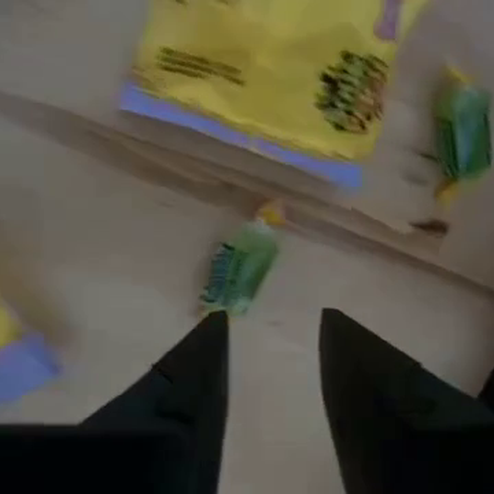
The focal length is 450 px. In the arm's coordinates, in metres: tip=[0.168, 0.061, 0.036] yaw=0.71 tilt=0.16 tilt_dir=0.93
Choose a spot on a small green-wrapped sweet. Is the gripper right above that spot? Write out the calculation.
Small green-wrapped sweet: at (240, 265)
Where the gripper would land: (234, 263)
Offset right in the image ≈ 0.002 m
Offset up in the image ≈ -0.001 m
Image right, in the arm's axes = (cos(yaw), sin(yaw)) = (cos(0.71), sin(0.71)) = (0.758, 0.652)
Image up, in the arm's axes = (-sin(yaw), cos(yaw)) = (-0.652, 0.758)
Move = offset right · image right + offset up · image up = 0.002 · (0.758, 0.652) + (-0.001) · (-0.652, 0.758) = (0.002, 0.001) m
Goal = tip + move = (0.168, 0.061) + (0.002, 0.001) = (0.170, 0.062) m
Distance to move = √(0.002² + 0.001²) = 0.002 m
Lined up (within 0.02 m)? 0.002 < 0.02, so yes
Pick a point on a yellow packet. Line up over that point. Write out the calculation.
Yellow packet: at (261, 69)
Where the gripper would land: (234, 263)
Offset right in the image ≈ 0.007 m
Offset up in the image ≈ 0.061 m
Image right, in the arm's axes = (cos(yaw), sin(yaw)) = (cos(0.71), sin(0.71)) = (0.758, 0.652)
Image up, in the arm's axes = (-sin(yaw), cos(yaw)) = (-0.652, 0.758)
Move = offset right · image right + offset up · image up = 0.007 · (0.758, 0.652) + 0.061 · (-0.652, 0.758) = (-0.034, 0.051) m
Goal = tip + move = (0.168, 0.061) + (-0.034, 0.051) = (0.134, 0.112) m
Distance to move = √((-0.034)² + 0.051²) = 0.061 m
Lined up before moving (within 0.02 m)? 0.061 ≥ 0.02, so no
